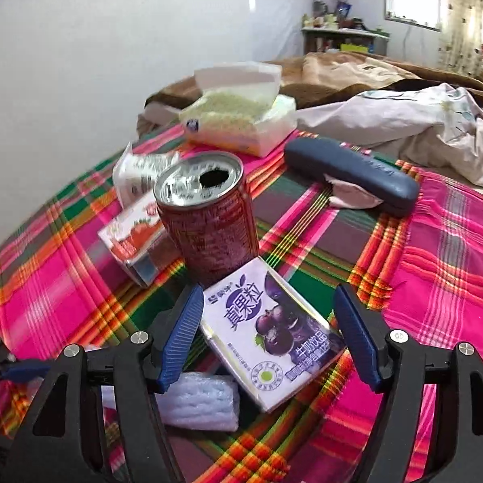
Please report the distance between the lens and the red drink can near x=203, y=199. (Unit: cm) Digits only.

10.7

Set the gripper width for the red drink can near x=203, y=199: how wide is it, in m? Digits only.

0.043

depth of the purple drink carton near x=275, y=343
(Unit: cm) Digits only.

10.4

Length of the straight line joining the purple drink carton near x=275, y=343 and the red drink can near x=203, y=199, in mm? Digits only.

72

